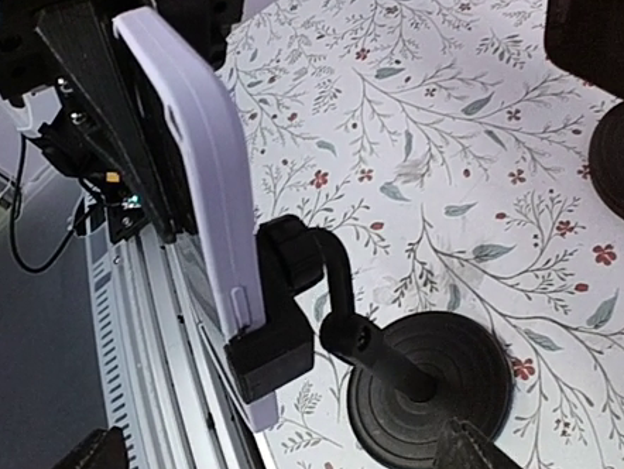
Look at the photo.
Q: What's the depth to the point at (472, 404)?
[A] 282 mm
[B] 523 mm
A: [A] 282 mm
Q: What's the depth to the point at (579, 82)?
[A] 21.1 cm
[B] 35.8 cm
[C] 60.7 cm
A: [B] 35.8 cm
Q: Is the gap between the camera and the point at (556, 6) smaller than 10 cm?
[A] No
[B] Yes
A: [A] No
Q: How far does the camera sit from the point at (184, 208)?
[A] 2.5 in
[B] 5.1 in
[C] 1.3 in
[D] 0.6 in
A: [B] 5.1 in
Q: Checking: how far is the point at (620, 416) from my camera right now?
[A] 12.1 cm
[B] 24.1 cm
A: [B] 24.1 cm
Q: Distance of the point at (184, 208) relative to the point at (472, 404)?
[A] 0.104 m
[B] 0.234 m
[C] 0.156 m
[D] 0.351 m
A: [B] 0.234 m
